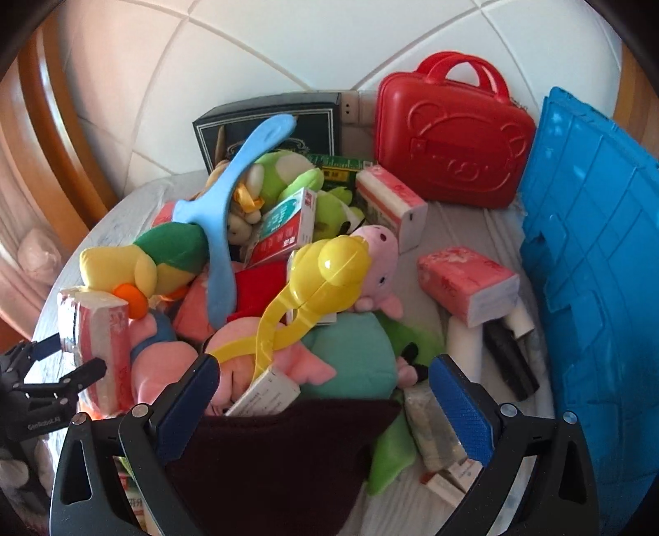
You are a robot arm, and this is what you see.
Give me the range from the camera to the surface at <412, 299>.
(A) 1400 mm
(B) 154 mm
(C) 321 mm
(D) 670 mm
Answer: (C) 321 mm
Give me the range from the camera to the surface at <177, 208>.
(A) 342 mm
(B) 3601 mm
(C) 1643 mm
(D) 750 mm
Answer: (A) 342 mm
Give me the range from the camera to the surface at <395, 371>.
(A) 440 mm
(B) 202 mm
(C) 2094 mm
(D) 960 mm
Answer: (B) 202 mm
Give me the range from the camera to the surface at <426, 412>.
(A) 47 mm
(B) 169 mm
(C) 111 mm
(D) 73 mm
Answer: (B) 169 mm
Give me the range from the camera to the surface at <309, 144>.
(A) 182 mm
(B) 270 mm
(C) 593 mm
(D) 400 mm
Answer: (D) 400 mm
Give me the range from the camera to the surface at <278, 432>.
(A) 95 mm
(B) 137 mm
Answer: (B) 137 mm
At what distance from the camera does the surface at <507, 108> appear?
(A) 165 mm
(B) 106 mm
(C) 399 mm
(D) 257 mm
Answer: (D) 257 mm
